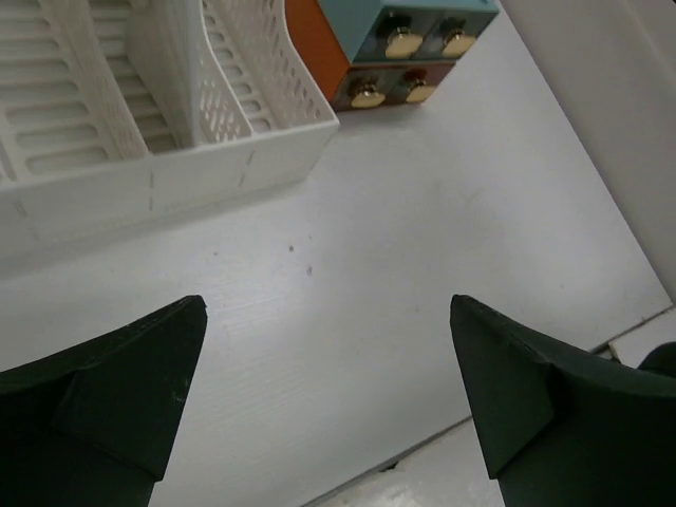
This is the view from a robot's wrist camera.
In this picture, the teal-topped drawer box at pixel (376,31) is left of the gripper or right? right
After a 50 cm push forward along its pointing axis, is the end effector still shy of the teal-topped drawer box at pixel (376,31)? no
